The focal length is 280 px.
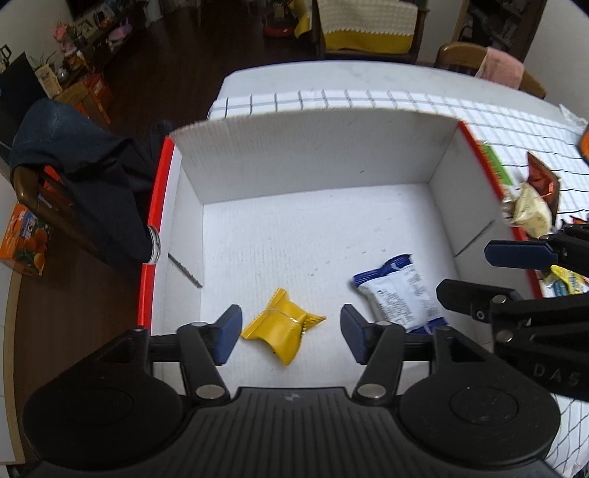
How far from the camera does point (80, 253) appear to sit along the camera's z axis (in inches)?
44.29

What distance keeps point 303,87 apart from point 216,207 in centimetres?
26.4

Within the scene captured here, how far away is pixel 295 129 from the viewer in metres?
0.228

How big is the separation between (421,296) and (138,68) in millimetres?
2887

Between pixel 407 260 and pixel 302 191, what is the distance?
5.32 inches

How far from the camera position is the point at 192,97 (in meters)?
1.579

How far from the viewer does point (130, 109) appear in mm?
1597

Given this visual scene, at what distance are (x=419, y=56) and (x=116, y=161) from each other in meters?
2.193

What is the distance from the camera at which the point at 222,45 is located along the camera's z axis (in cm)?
195.0

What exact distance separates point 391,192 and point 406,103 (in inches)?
8.21

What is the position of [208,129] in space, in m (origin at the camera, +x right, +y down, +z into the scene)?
(-0.071, -0.100, 0.215)

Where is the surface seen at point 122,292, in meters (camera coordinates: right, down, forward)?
(-0.737, 0.203, 1.032)

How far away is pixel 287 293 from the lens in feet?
0.835

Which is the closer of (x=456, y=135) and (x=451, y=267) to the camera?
(x=456, y=135)

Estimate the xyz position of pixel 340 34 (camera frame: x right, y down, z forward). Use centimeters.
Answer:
(33.7, -144.5, 145.1)

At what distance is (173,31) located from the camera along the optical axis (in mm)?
2327

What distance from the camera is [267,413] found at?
0.173 ft

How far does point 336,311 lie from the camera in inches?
9.80

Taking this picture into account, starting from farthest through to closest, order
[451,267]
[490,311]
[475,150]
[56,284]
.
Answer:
[56,284], [451,267], [475,150], [490,311]

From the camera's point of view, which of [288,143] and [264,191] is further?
[264,191]

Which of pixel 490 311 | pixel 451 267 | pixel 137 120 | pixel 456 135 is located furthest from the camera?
pixel 137 120

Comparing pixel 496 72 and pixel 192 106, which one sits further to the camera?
pixel 192 106

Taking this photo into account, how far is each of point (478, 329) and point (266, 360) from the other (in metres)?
0.211
